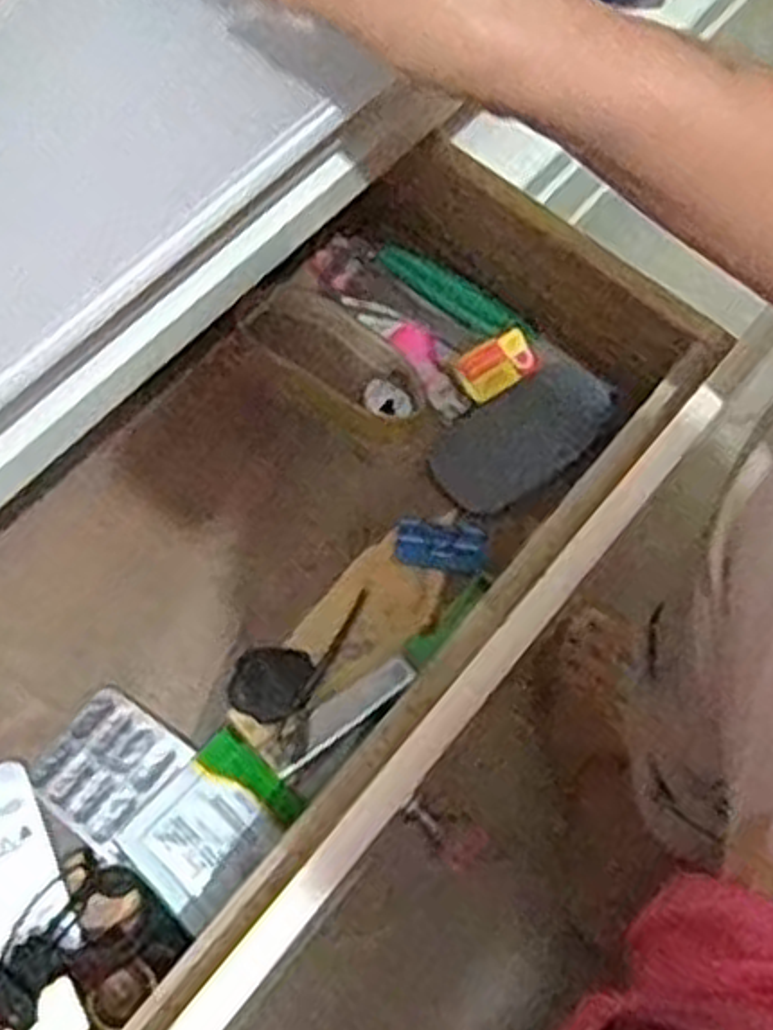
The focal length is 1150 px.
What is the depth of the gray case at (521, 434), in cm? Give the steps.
Edge pixels: (444, 495), (604, 380)
True span ≈ 9.7 cm
Apparent span = √((604 − 444)² + (495 − 380)²) = 197 px
Depth = focal length × true span ÷ apparent span = 1150 × 9.7 ÷ 197 = 56.6 cm
